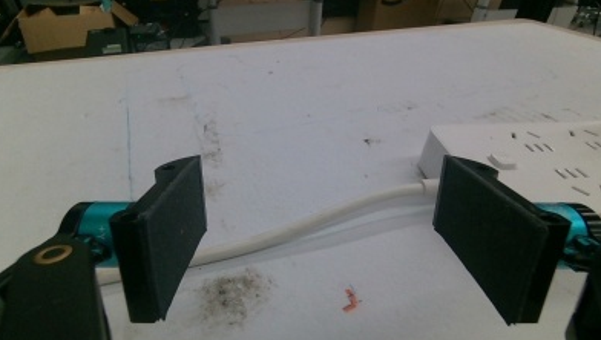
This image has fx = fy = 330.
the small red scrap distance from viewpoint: 15.3 centimeters
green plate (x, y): no green plate in view
